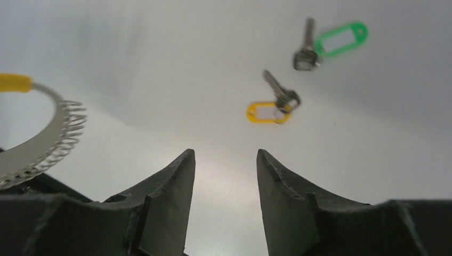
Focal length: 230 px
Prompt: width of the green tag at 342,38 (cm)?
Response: 2.3

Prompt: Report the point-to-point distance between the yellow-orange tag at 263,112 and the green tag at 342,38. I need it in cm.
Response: 10.5

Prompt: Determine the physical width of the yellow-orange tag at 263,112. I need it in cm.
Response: 2.3

